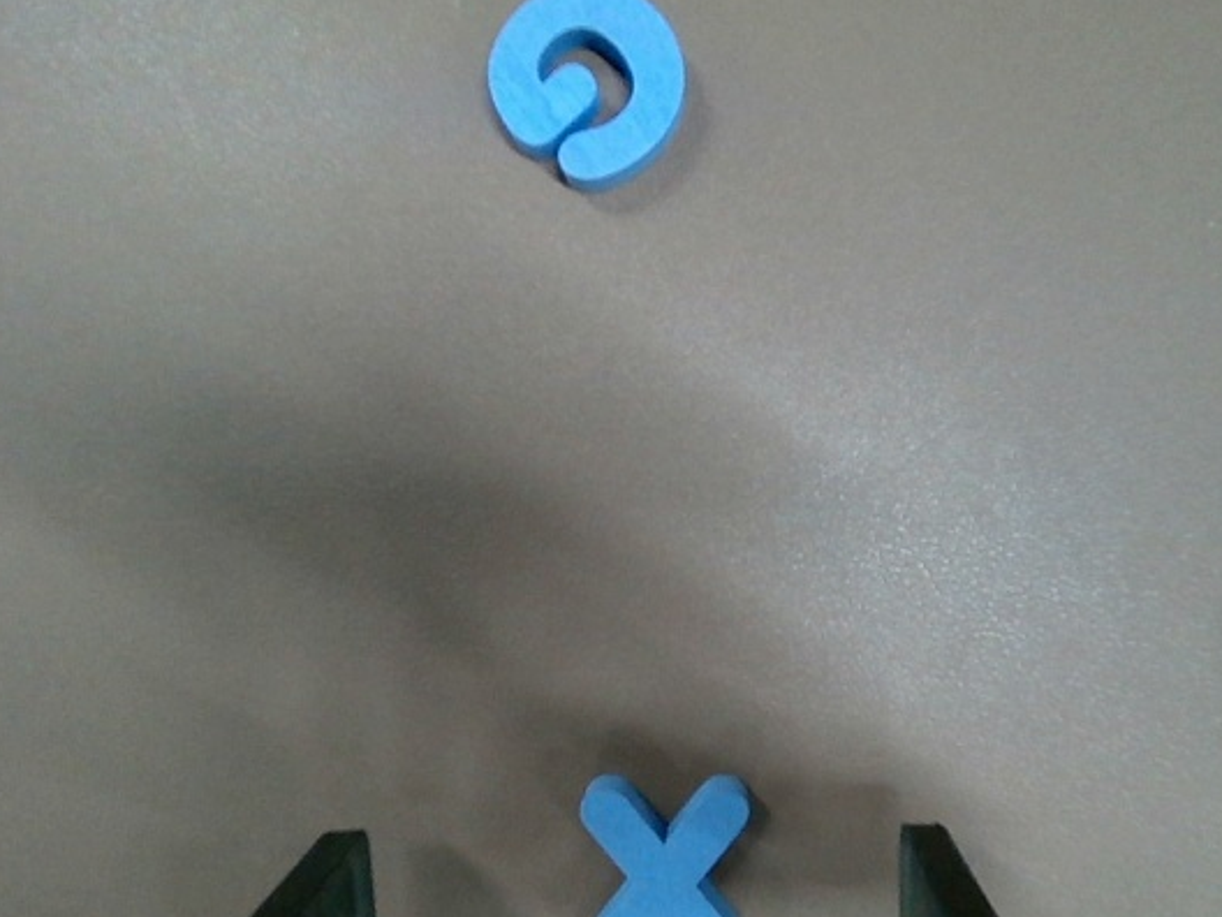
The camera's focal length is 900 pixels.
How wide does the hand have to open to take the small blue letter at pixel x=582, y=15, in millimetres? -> approx. 32 mm
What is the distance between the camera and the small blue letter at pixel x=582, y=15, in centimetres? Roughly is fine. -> approx. 15 cm
